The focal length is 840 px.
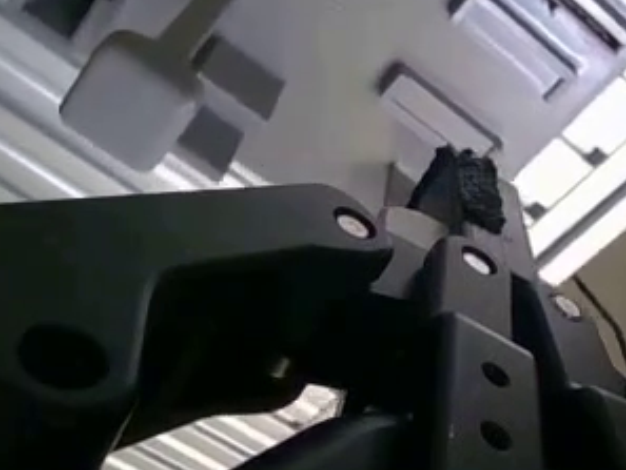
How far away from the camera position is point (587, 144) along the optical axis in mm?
369

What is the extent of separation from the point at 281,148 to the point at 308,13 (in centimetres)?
6.6

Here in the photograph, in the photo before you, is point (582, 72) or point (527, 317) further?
point (582, 72)

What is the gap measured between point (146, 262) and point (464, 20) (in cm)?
26.8

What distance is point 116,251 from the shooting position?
0.09 metres

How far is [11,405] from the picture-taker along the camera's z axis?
6.8cm

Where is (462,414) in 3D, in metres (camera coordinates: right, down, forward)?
(0.015, 0.018, 0.081)

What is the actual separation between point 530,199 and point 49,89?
0.23m

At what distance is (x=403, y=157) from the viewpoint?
0.38 metres

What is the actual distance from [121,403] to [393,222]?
6.4cm

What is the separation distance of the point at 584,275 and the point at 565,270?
0.99m

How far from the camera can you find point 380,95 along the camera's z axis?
1.173 ft

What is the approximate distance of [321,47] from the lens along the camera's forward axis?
353 millimetres

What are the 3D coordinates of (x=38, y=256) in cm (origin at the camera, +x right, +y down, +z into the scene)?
(-2.5, 0.2, 8.2)

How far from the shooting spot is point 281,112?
1.227 feet

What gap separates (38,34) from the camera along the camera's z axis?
0.38 meters

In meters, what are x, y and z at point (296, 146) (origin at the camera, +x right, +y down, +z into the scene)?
(-0.007, -0.040, 0.383)

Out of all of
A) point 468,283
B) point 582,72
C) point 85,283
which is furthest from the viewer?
point 582,72

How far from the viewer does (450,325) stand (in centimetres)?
9.5

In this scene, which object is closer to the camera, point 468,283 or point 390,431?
point 390,431

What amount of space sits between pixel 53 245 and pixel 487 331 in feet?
0.16

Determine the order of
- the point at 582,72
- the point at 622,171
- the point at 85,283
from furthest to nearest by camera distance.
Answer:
the point at 622,171 > the point at 582,72 > the point at 85,283

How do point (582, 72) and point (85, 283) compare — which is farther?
point (582, 72)
